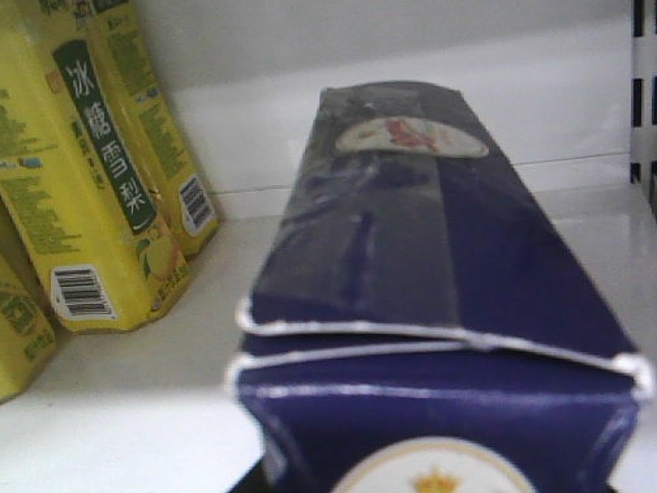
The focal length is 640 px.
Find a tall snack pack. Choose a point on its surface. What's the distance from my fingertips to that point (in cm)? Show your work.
Where the fingertips would meet: at (413, 447), depth: about 12.0 cm
Tall snack pack: at (436, 373), depth: about 6.3 cm
Ahead = object depth - fingertip depth = 6.3 - 12.0 = -5.7 cm
Right of the fingertips: about 0.2 cm
Down from the fingertips: about -2.2 cm
Straight-line distance = sqrt(ahead^2 + right^2 + down^2) = sqrt((-5.7)^2 + 0.2^2 + (-2.2)^2) = 6.1 cm
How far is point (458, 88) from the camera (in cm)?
36.9
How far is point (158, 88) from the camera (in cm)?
36.8
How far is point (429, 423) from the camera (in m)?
0.062
